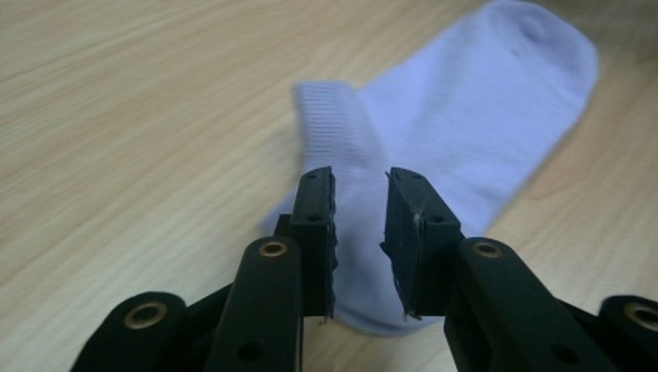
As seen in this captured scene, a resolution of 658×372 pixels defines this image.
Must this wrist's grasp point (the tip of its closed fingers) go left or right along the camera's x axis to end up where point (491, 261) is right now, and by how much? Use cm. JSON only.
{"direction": "right", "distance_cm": 2.3}

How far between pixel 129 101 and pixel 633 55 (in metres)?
0.277

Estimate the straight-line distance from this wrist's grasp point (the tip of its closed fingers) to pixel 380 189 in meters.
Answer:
0.020

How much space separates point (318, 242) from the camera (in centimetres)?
7.5

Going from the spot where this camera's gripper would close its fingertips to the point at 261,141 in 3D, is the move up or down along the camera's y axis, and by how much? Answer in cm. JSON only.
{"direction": "up", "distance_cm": 2.8}

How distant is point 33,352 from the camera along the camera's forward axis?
11.1cm

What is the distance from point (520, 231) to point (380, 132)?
71 millimetres

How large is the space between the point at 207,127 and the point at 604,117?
0.647 feet

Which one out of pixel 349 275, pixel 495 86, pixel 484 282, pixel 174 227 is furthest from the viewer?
pixel 495 86

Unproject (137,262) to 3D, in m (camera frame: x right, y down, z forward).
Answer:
(-0.072, 0.029, 0.126)

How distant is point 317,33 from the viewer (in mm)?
192

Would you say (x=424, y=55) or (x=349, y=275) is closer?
(x=349, y=275)

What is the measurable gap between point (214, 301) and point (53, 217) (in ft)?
0.368

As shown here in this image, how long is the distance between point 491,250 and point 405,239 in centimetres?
1.9

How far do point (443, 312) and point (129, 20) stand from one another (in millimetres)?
221

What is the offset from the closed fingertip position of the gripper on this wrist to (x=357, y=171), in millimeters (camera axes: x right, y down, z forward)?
(1, -13, 14)

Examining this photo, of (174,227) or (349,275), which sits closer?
(349,275)

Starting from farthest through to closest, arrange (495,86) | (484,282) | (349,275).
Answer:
(495,86), (349,275), (484,282)

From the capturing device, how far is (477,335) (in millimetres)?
64

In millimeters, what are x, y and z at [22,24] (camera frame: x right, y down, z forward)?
(-172, -91, 188)

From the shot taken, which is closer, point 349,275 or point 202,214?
point 349,275

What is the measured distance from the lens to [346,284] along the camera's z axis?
0.377 ft

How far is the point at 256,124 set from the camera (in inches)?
6.28

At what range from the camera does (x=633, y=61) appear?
0.190 metres

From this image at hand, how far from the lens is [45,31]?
18.6 centimetres

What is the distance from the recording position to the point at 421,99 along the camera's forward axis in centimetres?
16.6

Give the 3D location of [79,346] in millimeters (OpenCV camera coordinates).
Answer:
(-84, 54, 112)
